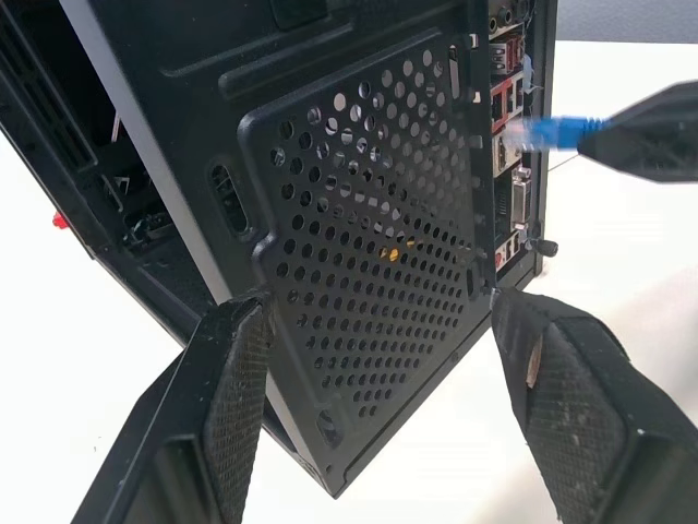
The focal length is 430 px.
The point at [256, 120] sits 109 millimeters from the camera.
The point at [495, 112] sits 185 millimeters from the camera.
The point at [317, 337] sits 148 millimeters from the camera.
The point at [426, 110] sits 152 millimeters from the camera.
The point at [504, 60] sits 180 millimeters from the camera.
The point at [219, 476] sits 64 millimeters from the camera.
